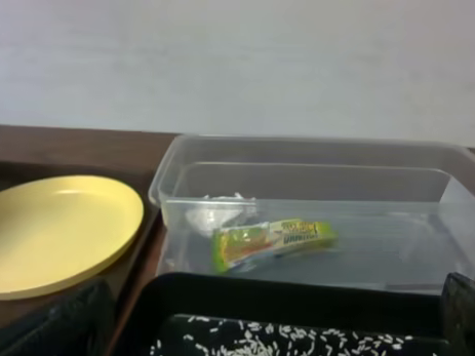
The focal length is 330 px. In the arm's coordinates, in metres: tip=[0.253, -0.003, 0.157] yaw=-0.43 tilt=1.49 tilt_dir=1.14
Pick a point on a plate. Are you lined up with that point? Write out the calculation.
Plate: pixel (42, 231)
Where the gripper would land, going straight down: below the image
Error right in the image ≈ -0.241 m
Error up in the image ≈ 0.216 m
Image right, in the arm's axes = (cos(yaw), sin(yaw)) = (cos(-0.43), sin(-0.43)) = (0.909, -0.417)
Image up, in the arm's axes = (-sin(yaw), cos(yaw)) = (0.417, 0.909)
Move = error right × image right + error up × image up = -0.241 × (0.909, -0.417) + 0.216 × (0.417, 0.909) = (-0.129, 0.297) m
Target = tip + move = (0.253, -0.003) + (-0.129, 0.297) = (0.124, 0.294) m
Distance to move = √((-0.129)² + 0.297²) = 0.324 m
Lined up (within 0.02 m)? 0.324 ≥ 0.02, so no
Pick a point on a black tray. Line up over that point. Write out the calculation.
Black tray: pixel (293, 309)
Where the gripper would land, going straight down: below the image
Error right in the image ≈ 0.024 m
Error up in the image ≈ 0.120 m
Image right, in the arm's axes = (cos(yaw), sin(yaw)) = (cos(-0.43), sin(-0.43)) = (0.909, -0.417)
Image up, in the arm's axes = (-sin(yaw), cos(yaw)) = (0.417, 0.909)
Move = error right × image right + error up × image up = 0.024 × (0.909, -0.417) + 0.120 × (0.417, 0.909) = (0.072, 0.099) m
Target = tip + move = (0.253, -0.003) + (0.072, 0.099) = (0.325, 0.096) m
Distance to move = √(0.072² + 0.099²) = 0.122 m
Lined up before moving (within 0.02 m)? 0.122 ≥ 0.02, so no
